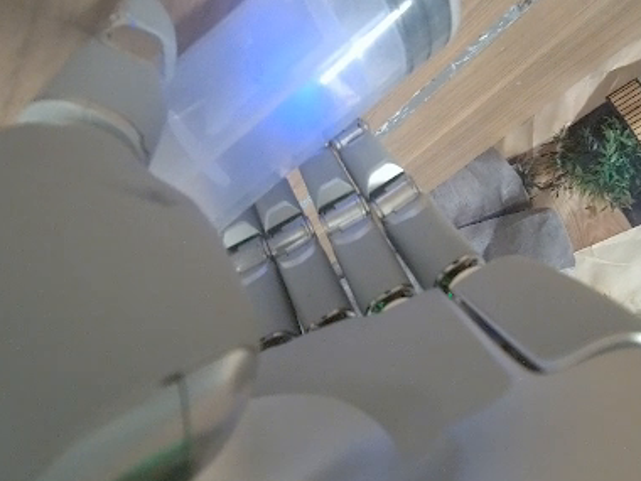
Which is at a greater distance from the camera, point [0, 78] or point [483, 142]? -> The farther one is point [483, 142].
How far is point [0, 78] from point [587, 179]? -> Estimated: 19.0 in.
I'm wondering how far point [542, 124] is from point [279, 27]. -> 17.4 in
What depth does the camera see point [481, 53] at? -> Maybe 9.6 in.
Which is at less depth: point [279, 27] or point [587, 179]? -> Point [279, 27] is nearer.
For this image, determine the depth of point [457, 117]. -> Approximately 12.8 in.
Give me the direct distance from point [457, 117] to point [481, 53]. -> 3.3 in or so.
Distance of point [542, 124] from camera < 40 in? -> Yes.
